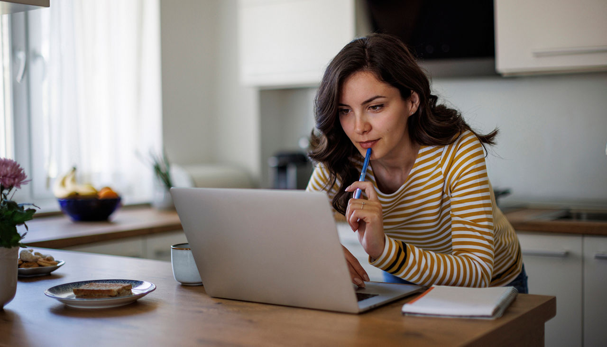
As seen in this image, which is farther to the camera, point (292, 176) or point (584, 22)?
point (292, 176)

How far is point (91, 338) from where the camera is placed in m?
0.86

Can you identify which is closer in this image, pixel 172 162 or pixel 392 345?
pixel 392 345

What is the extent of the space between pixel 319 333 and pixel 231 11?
279 centimetres

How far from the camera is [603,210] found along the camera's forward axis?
8.05 ft

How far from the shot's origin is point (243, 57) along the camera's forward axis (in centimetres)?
310

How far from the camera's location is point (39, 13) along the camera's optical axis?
2645 millimetres

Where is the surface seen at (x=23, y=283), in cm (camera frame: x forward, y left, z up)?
(127, 60, -24)

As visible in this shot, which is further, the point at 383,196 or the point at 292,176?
the point at 292,176

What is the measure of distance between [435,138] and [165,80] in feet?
6.70

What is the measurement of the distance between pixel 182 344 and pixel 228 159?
2.60 meters

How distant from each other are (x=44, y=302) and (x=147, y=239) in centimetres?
128

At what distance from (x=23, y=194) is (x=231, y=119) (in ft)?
3.90

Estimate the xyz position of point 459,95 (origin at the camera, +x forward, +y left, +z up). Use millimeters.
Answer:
(2893, -763, 379)

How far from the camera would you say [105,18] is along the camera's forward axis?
2.95 m

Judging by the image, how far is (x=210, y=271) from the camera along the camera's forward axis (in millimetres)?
1088

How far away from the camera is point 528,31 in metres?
2.34

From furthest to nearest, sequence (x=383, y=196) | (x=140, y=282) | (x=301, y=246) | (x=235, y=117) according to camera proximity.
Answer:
(x=235, y=117) → (x=383, y=196) → (x=140, y=282) → (x=301, y=246)

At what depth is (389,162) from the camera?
148 centimetres

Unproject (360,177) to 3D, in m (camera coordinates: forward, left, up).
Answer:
(1.40, -0.13, -0.01)

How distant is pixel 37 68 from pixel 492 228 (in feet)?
7.23

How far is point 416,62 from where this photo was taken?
139 centimetres

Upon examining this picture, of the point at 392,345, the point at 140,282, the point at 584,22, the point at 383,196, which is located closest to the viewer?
the point at 392,345
